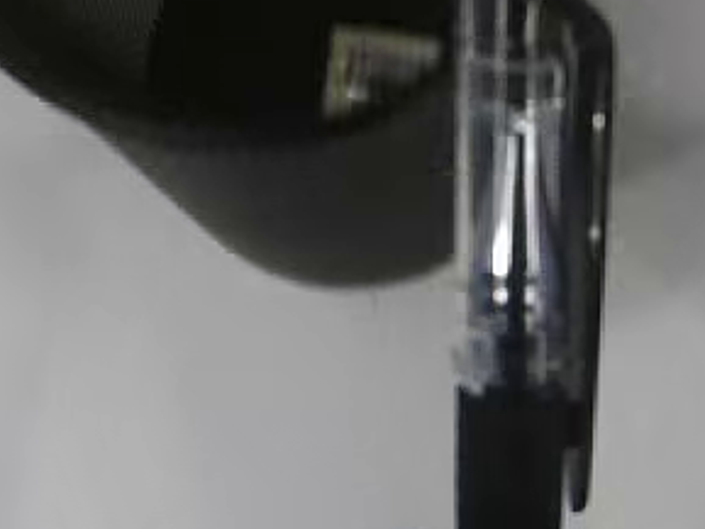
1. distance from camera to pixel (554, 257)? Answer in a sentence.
From the lens, pixel (554, 257) is about 3.8 in away.
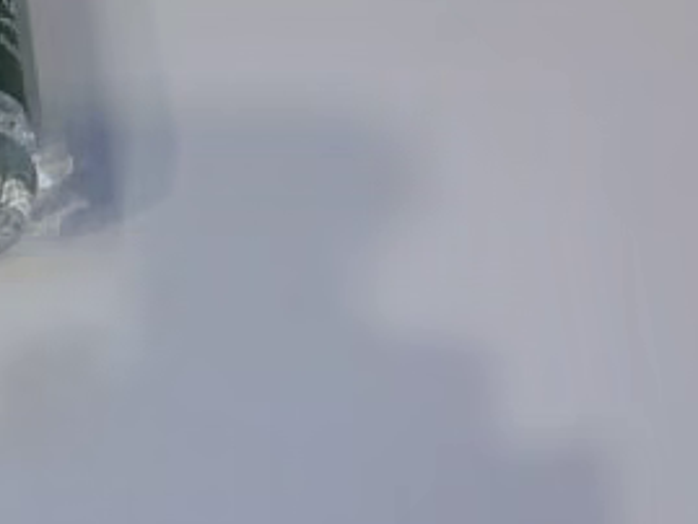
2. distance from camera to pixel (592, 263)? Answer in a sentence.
From the lens, pixel (592, 263) is about 12.3 in away.
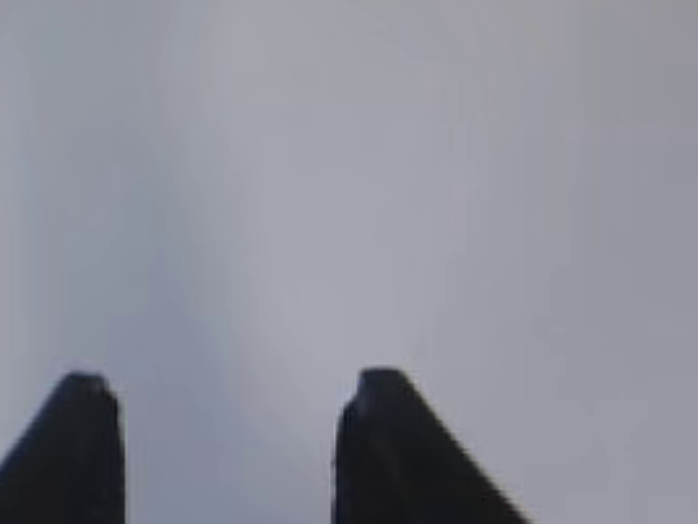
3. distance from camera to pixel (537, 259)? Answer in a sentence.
From the lens, pixel (537, 259) is about 12.9 in away.
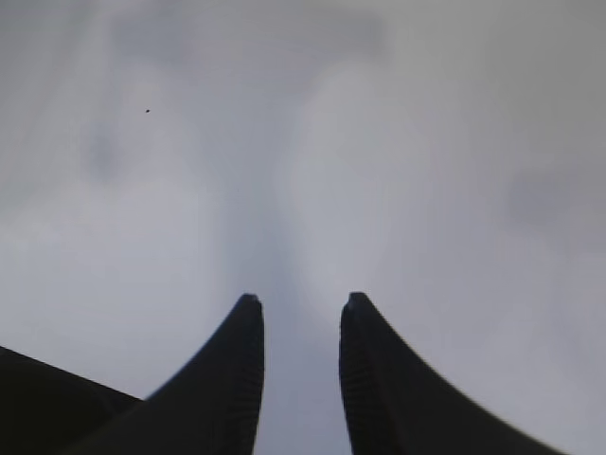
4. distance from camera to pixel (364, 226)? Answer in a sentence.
From the lens, pixel (364, 226) is about 12.5 in away.
